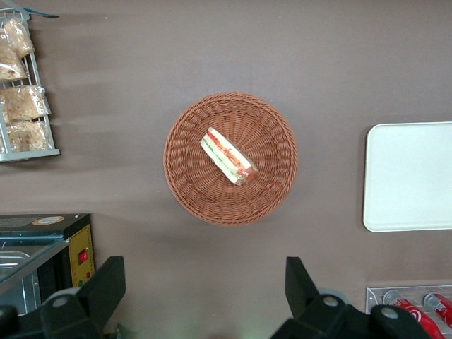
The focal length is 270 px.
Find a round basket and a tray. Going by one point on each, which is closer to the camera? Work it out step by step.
Round basket: pixel (232, 158), depth ≈ 54.9 cm
Tray: pixel (408, 177), depth ≈ 63.2 cm
Comparison: 54.9 < 63.2
Answer: round basket
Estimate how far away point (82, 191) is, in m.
0.63
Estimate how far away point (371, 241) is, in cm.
66.1
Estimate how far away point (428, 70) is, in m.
0.60
